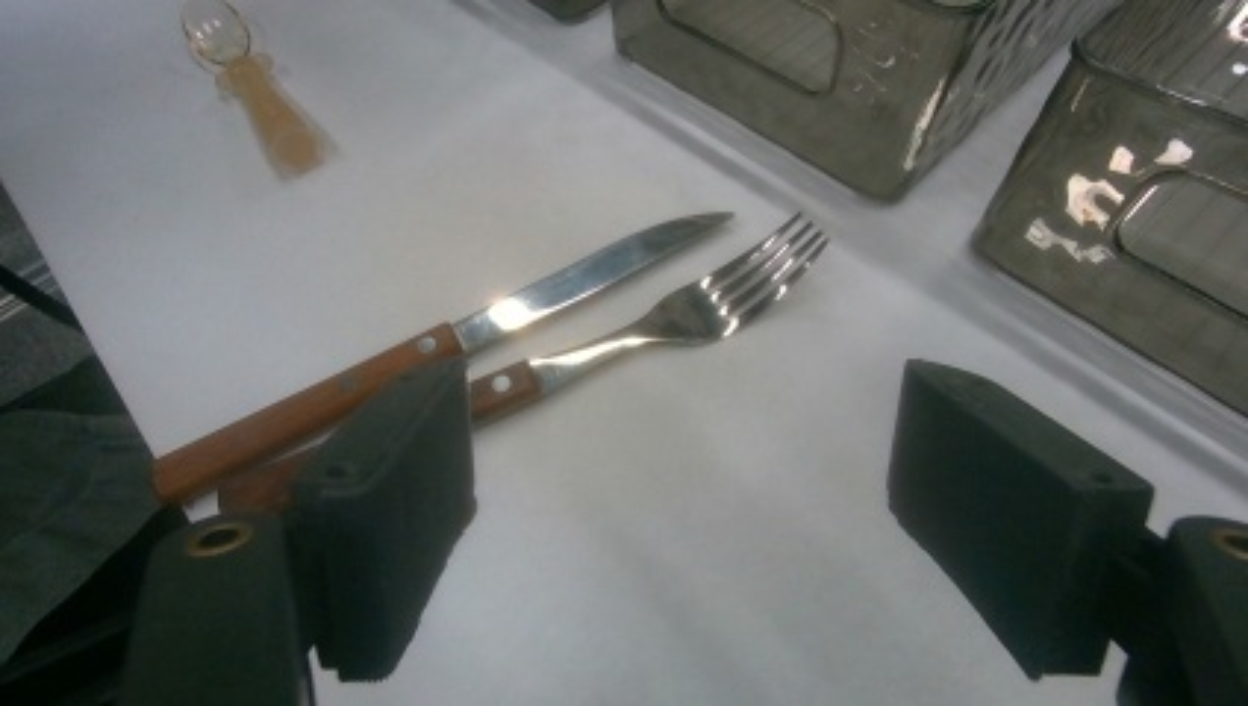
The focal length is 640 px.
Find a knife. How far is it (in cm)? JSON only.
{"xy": [295, 419], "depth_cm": 19.7}
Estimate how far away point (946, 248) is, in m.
0.226
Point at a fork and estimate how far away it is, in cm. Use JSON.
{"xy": [699, 316], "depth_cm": 21.6}
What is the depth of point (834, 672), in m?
0.160
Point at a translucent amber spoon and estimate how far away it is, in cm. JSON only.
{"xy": [219, 36], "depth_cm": 32.4}
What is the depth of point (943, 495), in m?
0.088
